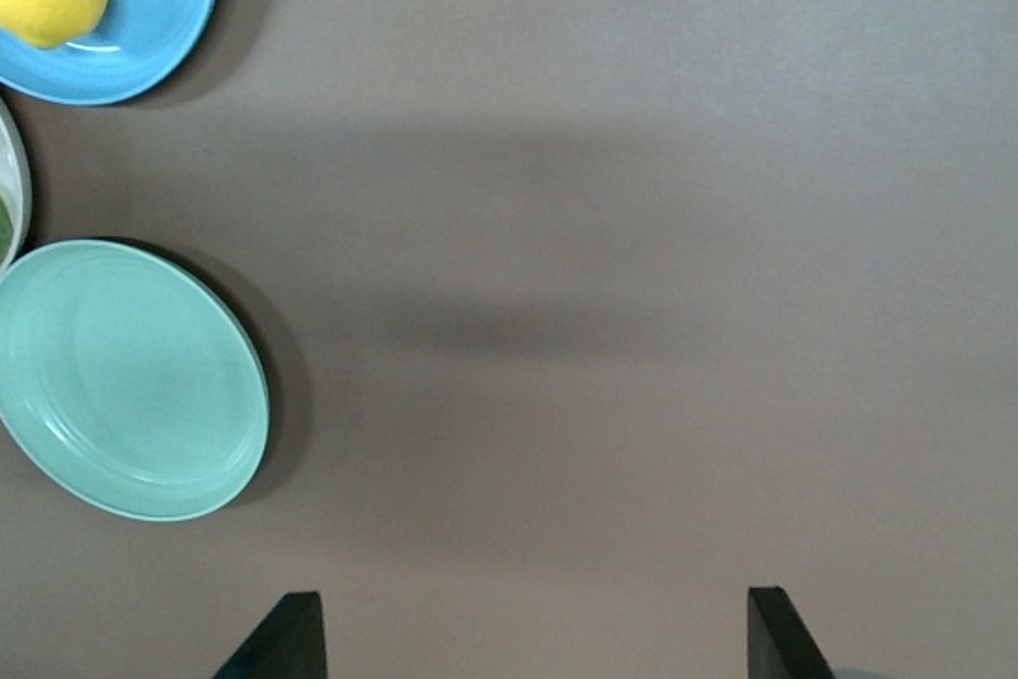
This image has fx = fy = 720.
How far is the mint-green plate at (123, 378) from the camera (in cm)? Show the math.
Real size ≈ 19.7 cm
Edge pixels: (12, 266), (237, 491)
Size in the image = sqrt((237 - 12)^2 + (491 - 266)^2) = 318 px
Depth = focal length * real size / size in the image = 720 * 19.7 / 318 = 44.6 cm
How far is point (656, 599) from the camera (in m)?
0.494
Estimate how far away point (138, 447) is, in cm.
50.3
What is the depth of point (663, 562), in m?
0.483
